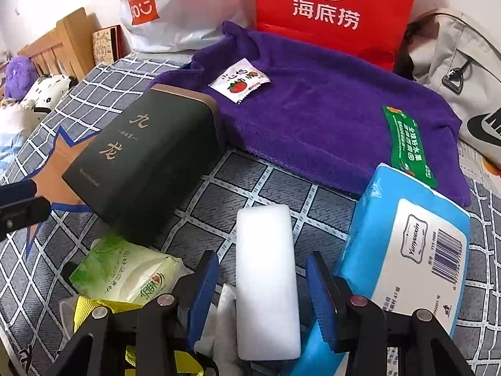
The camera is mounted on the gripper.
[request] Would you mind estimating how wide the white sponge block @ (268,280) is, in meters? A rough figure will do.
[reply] 0.03 meters
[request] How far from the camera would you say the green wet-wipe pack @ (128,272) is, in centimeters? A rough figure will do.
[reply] 11 centimeters
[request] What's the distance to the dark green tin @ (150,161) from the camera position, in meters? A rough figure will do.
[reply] 0.13 meters
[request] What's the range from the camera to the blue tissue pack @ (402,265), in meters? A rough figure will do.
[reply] 0.10 meters
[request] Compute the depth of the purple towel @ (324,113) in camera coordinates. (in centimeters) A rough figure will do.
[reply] 24 centimeters
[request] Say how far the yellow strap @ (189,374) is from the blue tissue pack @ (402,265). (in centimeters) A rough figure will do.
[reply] 13 centimeters
